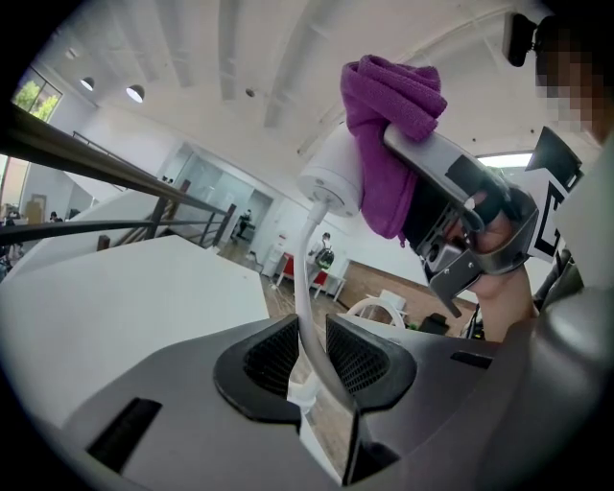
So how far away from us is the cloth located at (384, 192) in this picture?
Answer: Around 12cm
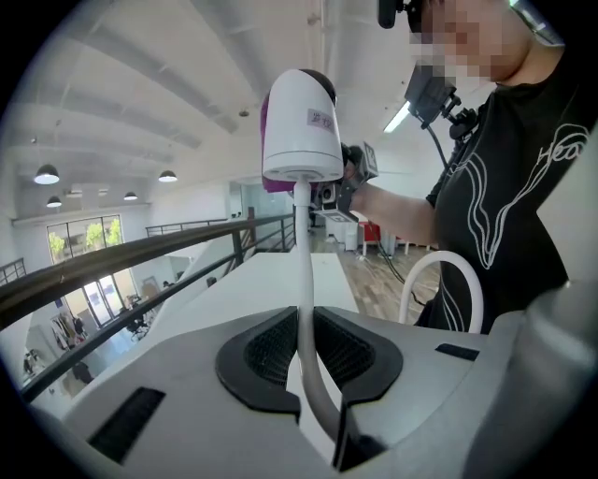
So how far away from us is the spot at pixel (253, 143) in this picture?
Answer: Around 392cm
